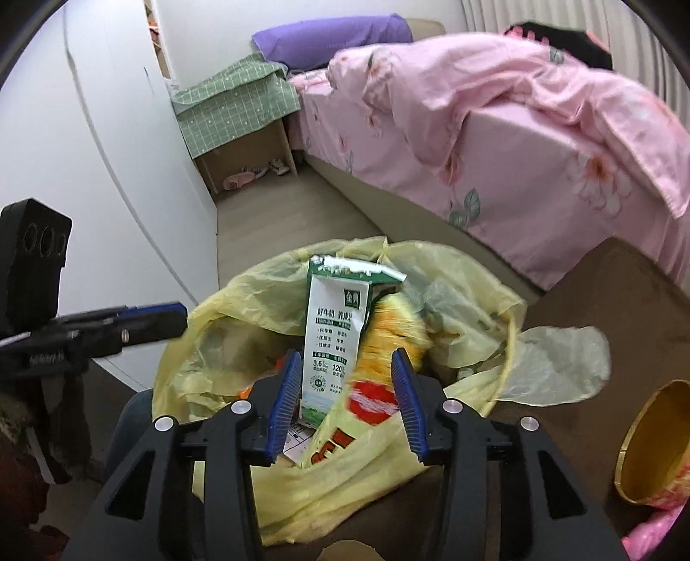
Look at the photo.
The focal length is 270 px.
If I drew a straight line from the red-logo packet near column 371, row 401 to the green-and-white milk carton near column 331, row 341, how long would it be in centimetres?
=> Approximately 6.6 centimeters.
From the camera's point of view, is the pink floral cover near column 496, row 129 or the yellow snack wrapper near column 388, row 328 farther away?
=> The pink floral cover.
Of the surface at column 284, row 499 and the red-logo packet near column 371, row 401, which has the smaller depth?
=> The surface at column 284, row 499.
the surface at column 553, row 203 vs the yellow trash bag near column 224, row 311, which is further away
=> The surface at column 553, row 203.
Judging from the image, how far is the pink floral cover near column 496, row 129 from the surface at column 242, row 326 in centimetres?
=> Approximately 44.9 centimeters.
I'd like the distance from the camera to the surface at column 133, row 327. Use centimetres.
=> Approximately 11.1 centimeters.
